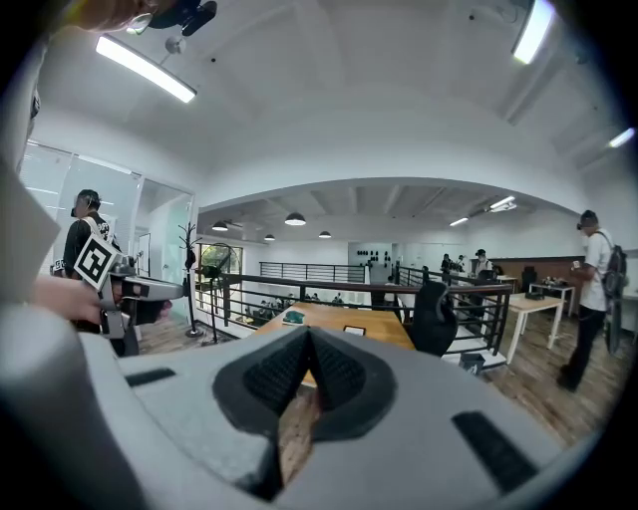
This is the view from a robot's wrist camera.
**Tell me which of pixel x=349, y=124 and pixel x=192, y=190 is more distant from the lens. Reply in plain English.**
My answer is pixel x=192, y=190.

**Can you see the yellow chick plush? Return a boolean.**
False

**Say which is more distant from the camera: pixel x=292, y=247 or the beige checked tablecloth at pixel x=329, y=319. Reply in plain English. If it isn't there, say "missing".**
missing

**Depth reading at pixel x=197, y=335 in cm? Reply in plain English.**
It's about 182cm away.

